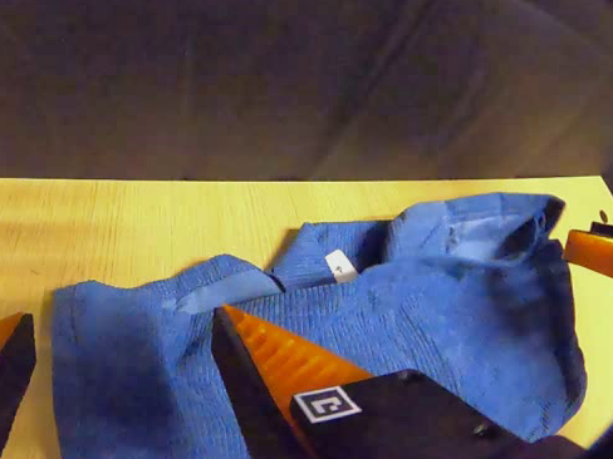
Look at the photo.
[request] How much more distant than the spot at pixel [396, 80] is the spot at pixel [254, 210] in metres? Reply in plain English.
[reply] With the spot at pixel [396, 80] set to zero depth, the spot at pixel [254, 210] sits at 0.084 metres.
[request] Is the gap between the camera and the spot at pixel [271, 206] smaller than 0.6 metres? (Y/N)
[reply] Y.
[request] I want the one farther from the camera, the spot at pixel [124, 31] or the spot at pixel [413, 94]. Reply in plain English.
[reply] Out of the spot at pixel [124, 31] and the spot at pixel [413, 94], the one further from the camera is the spot at pixel [413, 94].
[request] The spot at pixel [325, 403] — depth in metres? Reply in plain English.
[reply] The picture puts the spot at pixel [325, 403] at a depth of 0.094 metres.
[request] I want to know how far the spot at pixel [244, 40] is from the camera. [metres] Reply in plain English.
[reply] The distance from the camera to the spot at pixel [244, 40] comes out to 0.208 metres.
